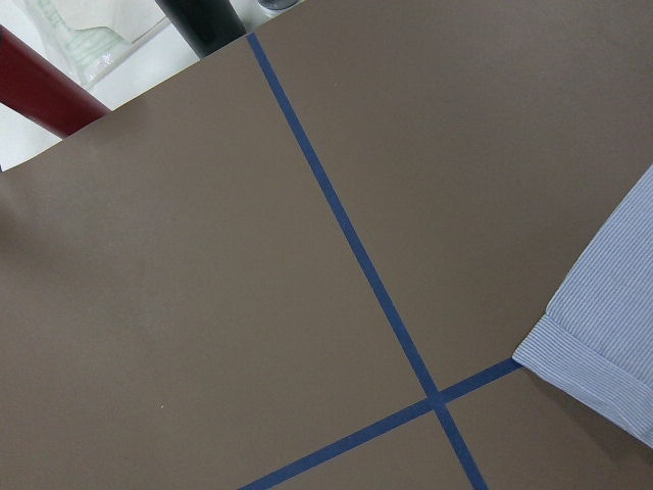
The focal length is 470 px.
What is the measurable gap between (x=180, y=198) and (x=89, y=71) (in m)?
0.323

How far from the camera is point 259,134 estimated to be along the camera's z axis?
0.468m

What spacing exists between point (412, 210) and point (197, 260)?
207mm

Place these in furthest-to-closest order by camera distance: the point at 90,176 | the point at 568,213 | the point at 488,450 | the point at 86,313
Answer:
the point at 90,176, the point at 86,313, the point at 568,213, the point at 488,450

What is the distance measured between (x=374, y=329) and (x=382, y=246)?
72 mm

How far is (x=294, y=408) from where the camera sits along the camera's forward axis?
403 mm

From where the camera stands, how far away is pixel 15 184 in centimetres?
51.8

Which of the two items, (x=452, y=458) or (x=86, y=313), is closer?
(x=452, y=458)

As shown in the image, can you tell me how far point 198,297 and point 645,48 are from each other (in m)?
0.453

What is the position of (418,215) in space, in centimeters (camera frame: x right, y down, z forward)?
(8.1, -2.8, 41.7)

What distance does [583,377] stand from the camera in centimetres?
35.6

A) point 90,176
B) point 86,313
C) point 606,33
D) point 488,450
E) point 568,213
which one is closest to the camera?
point 488,450

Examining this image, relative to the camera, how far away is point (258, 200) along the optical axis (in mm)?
453

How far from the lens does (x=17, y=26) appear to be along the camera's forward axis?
27.28 inches

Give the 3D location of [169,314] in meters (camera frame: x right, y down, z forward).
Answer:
(-0.148, 0.063, 0.446)

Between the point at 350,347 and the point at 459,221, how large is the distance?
0.143 metres

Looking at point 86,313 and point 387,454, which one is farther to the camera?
point 86,313

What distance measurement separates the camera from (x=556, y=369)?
361 mm

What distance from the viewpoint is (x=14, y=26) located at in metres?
0.694

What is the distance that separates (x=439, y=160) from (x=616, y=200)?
5.76 inches

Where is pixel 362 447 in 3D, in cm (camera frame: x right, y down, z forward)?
(2.9, 16.2, 38.5)

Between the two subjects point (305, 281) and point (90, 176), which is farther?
point (90, 176)

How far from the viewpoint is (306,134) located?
45.7 centimetres
